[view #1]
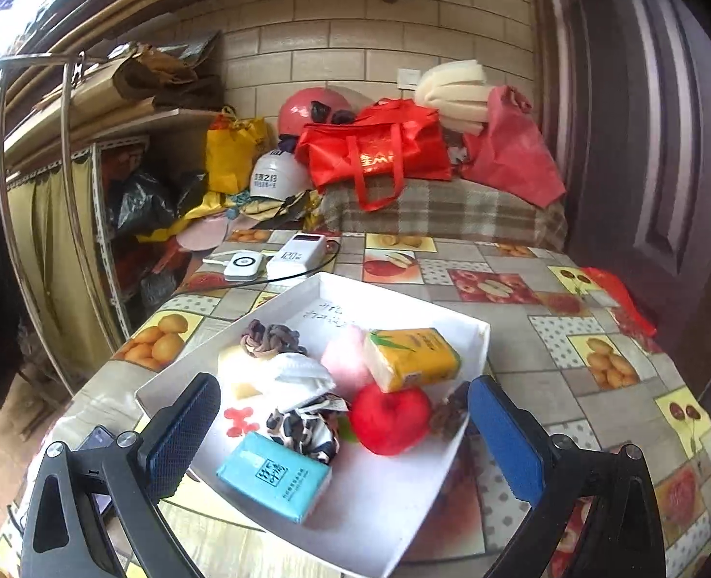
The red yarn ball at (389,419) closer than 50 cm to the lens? yes
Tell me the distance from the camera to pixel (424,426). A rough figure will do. 20 cm
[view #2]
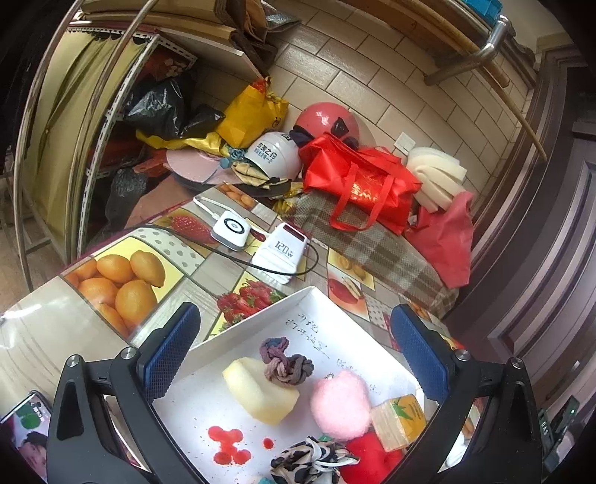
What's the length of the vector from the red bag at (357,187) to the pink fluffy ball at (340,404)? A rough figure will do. 59 cm
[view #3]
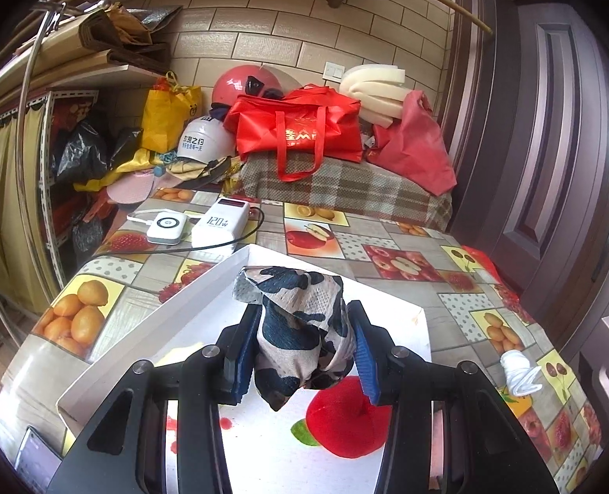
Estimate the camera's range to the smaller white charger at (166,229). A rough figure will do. 34 cm
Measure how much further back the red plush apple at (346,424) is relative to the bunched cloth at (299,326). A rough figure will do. 4 cm
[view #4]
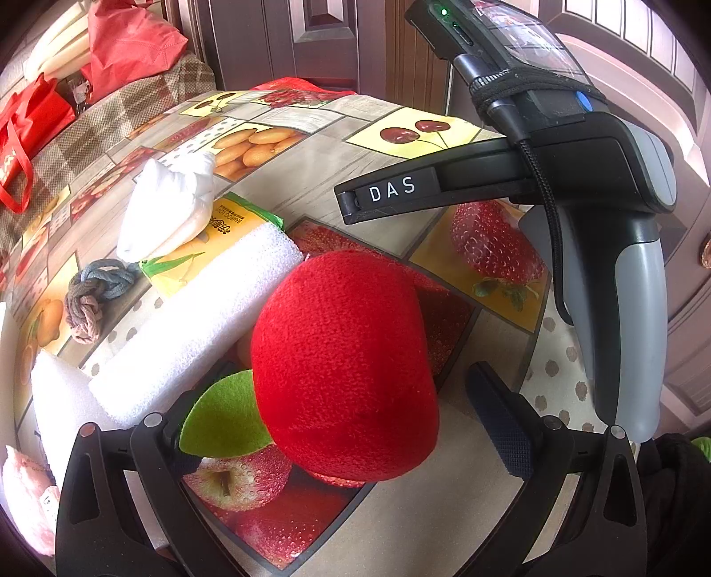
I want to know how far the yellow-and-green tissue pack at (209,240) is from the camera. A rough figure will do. 12 cm
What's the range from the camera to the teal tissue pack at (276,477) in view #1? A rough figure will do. 17 cm
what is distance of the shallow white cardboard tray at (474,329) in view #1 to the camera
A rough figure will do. 33 cm
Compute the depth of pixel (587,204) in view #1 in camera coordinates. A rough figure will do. 67 cm
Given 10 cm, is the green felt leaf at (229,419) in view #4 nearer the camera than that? yes
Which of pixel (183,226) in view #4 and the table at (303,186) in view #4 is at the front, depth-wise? pixel (183,226) in view #4
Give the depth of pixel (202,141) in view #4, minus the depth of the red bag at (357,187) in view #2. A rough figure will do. -38 cm
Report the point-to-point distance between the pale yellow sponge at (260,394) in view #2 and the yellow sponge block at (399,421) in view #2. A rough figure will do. 12 cm
